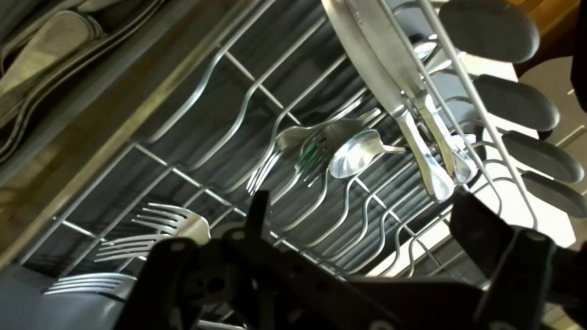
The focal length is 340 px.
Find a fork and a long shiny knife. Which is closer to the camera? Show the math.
Fork: at (111, 283), depth: about 27.3 cm
Long shiny knife: at (439, 184), depth: about 31.2 cm
Comparison: 27.3 < 31.2
Closer: fork
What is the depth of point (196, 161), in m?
0.255
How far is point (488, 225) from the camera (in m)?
0.128
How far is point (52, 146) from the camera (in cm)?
23.0
